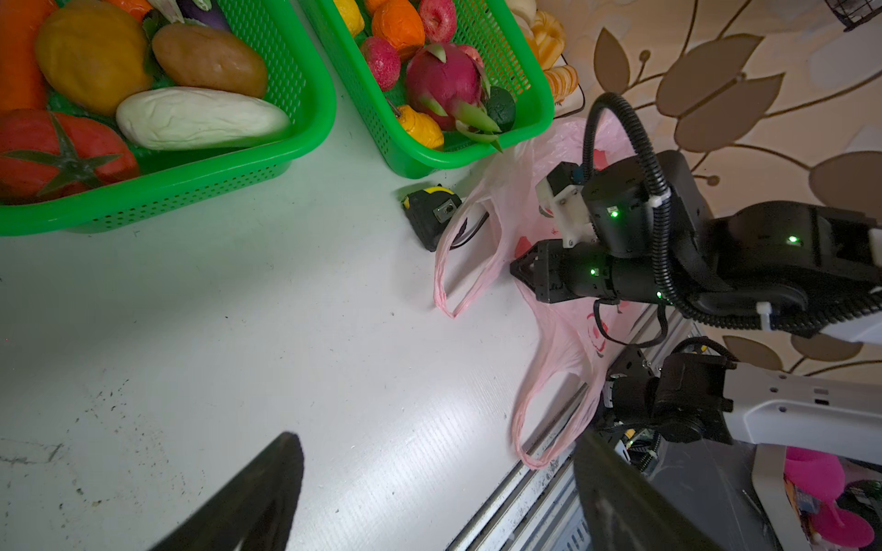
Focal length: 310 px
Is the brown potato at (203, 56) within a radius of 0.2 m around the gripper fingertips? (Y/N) N.
